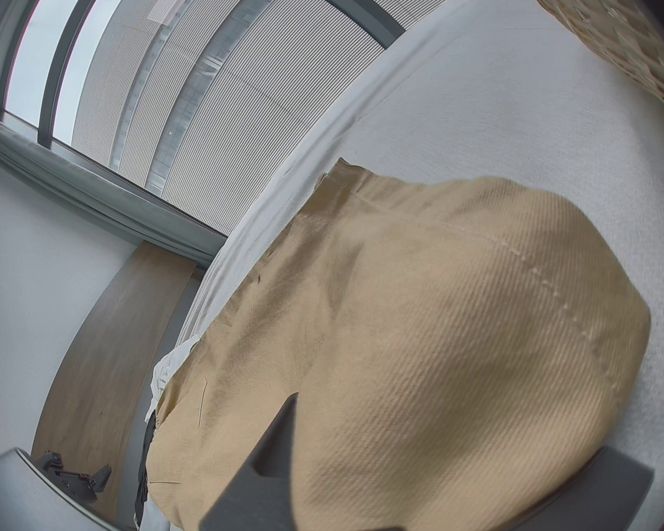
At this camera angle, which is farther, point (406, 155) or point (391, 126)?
point (391, 126)

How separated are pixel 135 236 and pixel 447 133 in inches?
60.52

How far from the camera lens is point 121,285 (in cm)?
79.0

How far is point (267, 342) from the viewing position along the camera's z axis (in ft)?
0.418

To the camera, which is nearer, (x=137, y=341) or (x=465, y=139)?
(x=465, y=139)

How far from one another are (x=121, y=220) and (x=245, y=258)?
118.9cm

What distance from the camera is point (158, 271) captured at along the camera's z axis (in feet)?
3.260

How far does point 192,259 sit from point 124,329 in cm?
60.1

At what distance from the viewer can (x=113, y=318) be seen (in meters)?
0.676

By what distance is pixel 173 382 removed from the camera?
0.219m

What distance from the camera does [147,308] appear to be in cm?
83.0

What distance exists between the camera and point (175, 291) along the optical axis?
1.002 meters

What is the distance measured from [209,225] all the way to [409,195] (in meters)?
1.316

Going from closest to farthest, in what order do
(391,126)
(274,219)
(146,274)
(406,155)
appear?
(406,155), (391,126), (274,219), (146,274)

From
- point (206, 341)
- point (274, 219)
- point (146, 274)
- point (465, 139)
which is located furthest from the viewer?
point (146, 274)

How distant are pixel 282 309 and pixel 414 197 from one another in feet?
0.329

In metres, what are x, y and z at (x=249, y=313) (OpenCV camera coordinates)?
(-0.060, 0.035, 0.146)

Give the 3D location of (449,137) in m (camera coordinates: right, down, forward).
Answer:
(0.071, -0.076, 0.110)

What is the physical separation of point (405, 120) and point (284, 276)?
0.539ft

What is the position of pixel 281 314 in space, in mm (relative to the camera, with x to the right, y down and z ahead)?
(-32, 31, 131)

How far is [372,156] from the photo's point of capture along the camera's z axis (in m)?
0.175

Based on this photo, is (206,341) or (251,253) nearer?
(206,341)

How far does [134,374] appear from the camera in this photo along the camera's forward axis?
609mm
